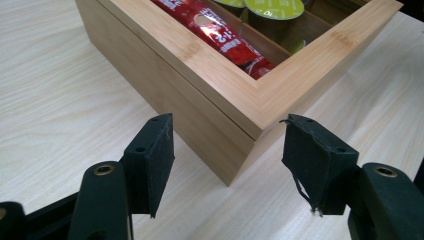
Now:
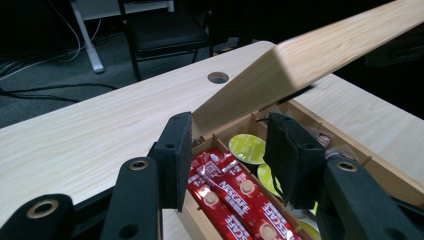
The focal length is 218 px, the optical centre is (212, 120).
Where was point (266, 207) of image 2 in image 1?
[205, 10]
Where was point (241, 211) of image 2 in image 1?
[173, 5]
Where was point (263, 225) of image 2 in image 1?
[198, 15]
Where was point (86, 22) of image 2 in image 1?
out of view
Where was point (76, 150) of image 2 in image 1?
out of view
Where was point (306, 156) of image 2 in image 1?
on the gripper
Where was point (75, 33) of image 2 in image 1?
out of view
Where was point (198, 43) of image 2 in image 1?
out of view
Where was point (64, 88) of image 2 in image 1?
out of view
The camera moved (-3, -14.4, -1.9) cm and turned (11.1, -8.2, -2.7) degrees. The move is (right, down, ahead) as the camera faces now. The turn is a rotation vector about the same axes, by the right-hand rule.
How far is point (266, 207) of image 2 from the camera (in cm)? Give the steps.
In image 1: (205, 10)
Lens distortion: small
Without the rotation = (205, 10) rotated by (-11.1, 8.2, 2.7) degrees = (240, 59)
Shift in y = 59 - 207 = -148 px
Pixels from centre = 59 - 120 = -61 px
Depth = (focal length * move down - pixels from centre * move ahead) / shift = (218 * (-14.4) - (-61) * (-1.9)) / (-148) = (-3139.2 - 115.9) / (-148) = -3255.1 / (-148) = 22.0 cm
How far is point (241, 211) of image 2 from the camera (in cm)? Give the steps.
In image 1: (173, 5)
Lens distortion: small
Without the rotation = (173, 5) rotated by (-11.1, 8.2, 2.7) degrees = (210, 55)
Shift in y = 55 - 211 = -156 px
Pixels from centre = 55 - 120 = -65 px
Depth = (focal length * move down - pixels from centre * move ahead) / shift = (218 * (-14.4) - (-65) * (-1.9)) / (-156) = (-3139.2 - 123.5) / (-156) = -3262.7 / (-156) = 20.9 cm
